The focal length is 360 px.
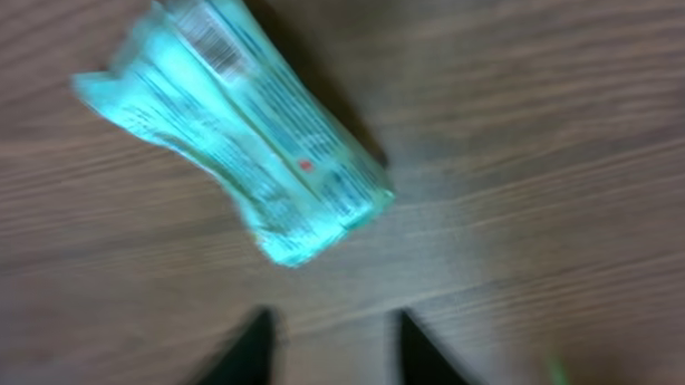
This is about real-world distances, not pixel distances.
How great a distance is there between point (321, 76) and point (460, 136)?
73 millimetres

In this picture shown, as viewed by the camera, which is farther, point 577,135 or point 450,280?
point 450,280

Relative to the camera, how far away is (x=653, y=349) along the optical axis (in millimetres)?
283

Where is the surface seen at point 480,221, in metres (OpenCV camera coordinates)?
(0.079, 0.017, 0.208)

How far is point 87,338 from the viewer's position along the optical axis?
0.266 metres

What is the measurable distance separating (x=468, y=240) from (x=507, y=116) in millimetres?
78

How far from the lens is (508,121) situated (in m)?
0.173

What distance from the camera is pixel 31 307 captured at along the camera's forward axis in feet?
0.804

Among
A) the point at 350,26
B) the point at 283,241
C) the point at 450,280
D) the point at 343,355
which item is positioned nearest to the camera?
the point at 350,26

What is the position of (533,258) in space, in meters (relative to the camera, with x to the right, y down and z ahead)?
(0.120, 0.041, 0.225)

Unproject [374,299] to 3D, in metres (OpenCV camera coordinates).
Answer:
(0.022, 0.072, 0.245)

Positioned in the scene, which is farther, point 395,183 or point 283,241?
point 395,183

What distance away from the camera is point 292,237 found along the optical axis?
0.560 ft

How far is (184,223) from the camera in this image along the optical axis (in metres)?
0.206

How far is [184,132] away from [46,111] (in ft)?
0.252

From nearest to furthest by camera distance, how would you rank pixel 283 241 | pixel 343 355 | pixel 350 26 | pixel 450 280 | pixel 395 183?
pixel 350 26 < pixel 283 241 < pixel 395 183 < pixel 450 280 < pixel 343 355

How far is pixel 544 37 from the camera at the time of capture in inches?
5.97

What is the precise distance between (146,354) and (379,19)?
0.288 m

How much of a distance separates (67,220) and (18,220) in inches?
1.07

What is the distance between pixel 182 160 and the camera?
0.182m

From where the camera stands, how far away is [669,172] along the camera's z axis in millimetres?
190

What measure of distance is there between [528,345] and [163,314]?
27.2 centimetres
